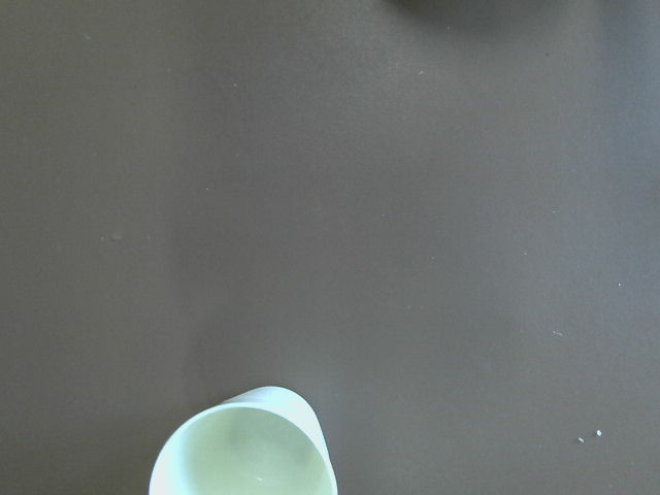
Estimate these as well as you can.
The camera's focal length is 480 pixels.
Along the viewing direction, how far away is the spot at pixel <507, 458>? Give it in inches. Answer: Depth: 10.6 inches.
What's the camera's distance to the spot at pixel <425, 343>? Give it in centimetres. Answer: Close to 27.6 centimetres.
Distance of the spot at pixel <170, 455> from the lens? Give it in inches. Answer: I'd say 7.7 inches.
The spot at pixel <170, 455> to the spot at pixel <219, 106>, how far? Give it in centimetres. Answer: Looks like 19.3 centimetres.
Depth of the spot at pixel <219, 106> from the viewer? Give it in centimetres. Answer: Roughly 28.7 centimetres from the viewpoint.
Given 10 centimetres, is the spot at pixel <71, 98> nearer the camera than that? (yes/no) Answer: No
